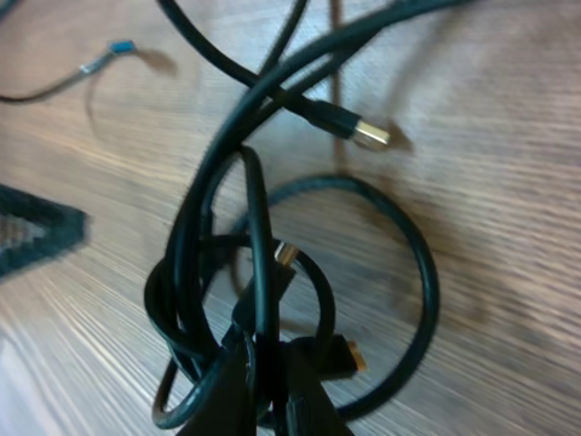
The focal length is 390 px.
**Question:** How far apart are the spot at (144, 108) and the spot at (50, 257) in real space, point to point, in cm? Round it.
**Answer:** About 13cm.

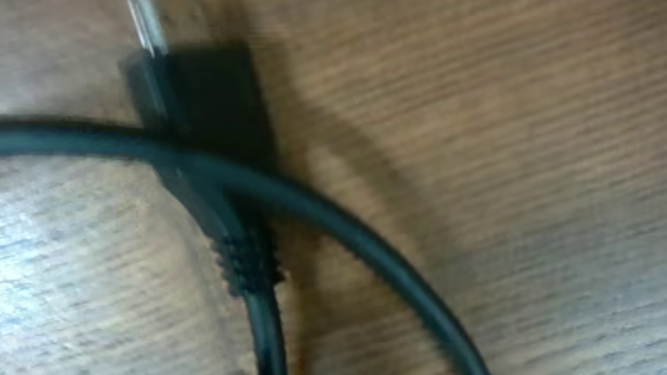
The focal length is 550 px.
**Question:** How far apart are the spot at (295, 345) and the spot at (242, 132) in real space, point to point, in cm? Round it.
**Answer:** About 4cm.

